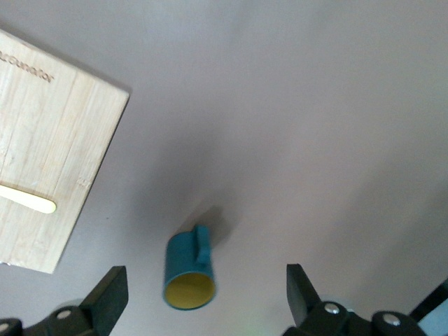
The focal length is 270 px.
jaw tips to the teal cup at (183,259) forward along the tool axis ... 9 inches
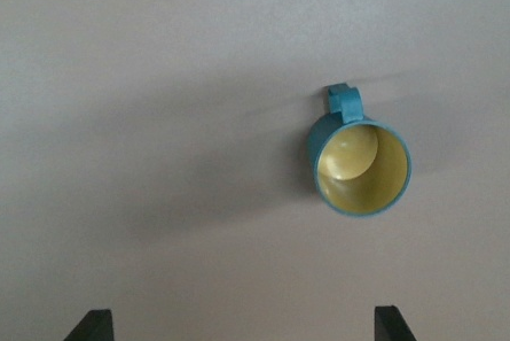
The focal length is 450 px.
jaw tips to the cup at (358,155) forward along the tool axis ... 12 inches
